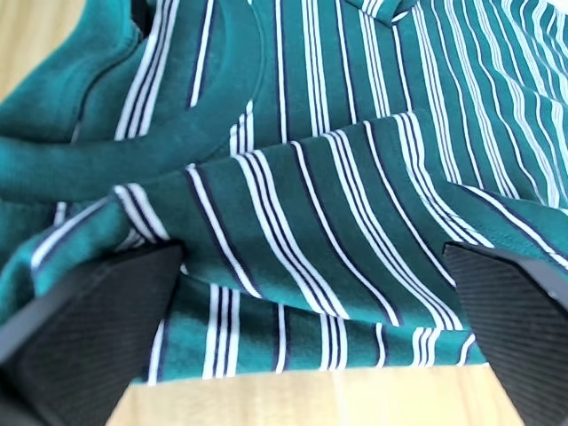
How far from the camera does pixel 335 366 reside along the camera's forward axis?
0.115 meters

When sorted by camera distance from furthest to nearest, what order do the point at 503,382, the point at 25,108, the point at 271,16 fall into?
the point at 271,16, the point at 25,108, the point at 503,382

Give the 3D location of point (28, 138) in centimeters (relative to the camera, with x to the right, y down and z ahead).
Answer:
(-10.4, -3.6, 10.6)

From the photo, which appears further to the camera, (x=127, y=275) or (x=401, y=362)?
(x=401, y=362)

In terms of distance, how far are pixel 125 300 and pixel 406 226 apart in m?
0.128

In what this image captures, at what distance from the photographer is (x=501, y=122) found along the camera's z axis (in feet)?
0.688

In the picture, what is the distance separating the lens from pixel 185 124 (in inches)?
5.00

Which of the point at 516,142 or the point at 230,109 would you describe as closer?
the point at 230,109

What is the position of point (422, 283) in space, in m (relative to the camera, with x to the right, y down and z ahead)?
(0.064, 0.026, 0.130)

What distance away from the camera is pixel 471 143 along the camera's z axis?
0.627 feet

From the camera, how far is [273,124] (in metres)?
0.144

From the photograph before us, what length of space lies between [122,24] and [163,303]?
0.131m

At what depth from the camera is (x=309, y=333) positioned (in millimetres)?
111

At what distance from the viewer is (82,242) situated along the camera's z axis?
79mm

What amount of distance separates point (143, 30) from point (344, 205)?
0.427 feet

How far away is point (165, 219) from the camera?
0.321 feet

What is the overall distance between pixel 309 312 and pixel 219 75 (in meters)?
0.124

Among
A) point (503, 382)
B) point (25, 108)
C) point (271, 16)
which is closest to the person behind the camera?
point (503, 382)

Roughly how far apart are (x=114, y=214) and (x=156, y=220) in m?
0.013

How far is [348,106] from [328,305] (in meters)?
0.119

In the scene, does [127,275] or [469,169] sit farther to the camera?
[469,169]

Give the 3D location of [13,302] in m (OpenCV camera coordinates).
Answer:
(-0.092, 0.024, 0.088)

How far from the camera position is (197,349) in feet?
0.328
